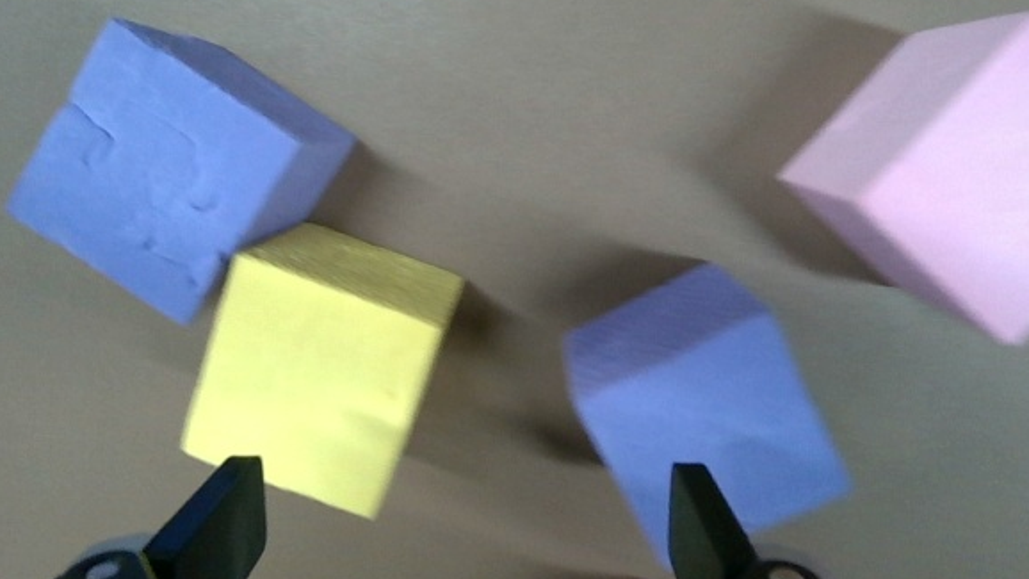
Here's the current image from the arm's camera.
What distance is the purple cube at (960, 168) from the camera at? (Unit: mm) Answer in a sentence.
The distance from the camera to the purple cube at (960, 168) is 175 mm.
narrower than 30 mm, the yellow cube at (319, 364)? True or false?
false
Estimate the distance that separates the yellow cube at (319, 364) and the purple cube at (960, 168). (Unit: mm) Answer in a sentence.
Going straight from the yellow cube at (319, 364) to the purple cube at (960, 168) covers 177 mm.
